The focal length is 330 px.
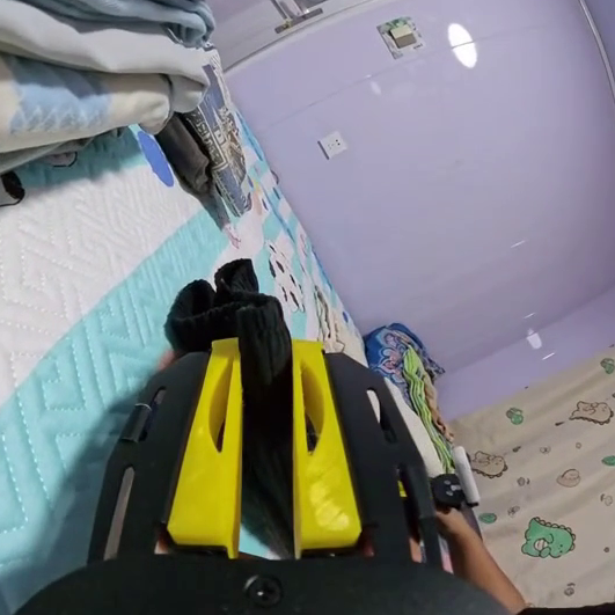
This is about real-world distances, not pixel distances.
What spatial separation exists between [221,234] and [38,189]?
0.37m

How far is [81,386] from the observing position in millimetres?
144

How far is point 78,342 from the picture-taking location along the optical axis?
0.507 feet

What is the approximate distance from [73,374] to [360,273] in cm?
201.3

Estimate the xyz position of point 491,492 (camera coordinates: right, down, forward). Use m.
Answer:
(1.093, 1.022, 1.524)

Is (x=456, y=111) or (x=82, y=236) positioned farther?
(x=456, y=111)

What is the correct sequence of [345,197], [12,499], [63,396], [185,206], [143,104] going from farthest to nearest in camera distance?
1. [345,197]
2. [185,206]
3. [143,104]
4. [63,396]
5. [12,499]

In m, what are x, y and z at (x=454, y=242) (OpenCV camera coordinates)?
(0.963, -0.434, 2.022)

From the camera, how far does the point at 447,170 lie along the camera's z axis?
180.5cm

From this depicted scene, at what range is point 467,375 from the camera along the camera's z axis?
2411 mm

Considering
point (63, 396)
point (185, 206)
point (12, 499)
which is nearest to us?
point (12, 499)

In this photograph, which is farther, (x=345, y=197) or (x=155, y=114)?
(x=345, y=197)

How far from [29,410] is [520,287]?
8.968 feet

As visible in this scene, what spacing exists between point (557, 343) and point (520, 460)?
43.72 inches

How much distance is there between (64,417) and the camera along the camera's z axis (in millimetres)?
124

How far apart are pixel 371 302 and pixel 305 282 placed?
1.15 m

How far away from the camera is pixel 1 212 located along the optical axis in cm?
12.8

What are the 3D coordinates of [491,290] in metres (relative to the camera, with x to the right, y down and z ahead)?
(1.349, -0.150, 2.203)

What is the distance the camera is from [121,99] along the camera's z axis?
0.15m

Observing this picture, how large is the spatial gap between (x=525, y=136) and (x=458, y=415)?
6.350 feet

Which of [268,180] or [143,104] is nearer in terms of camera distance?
[143,104]

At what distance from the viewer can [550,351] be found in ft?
7.08

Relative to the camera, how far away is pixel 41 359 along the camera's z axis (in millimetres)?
125
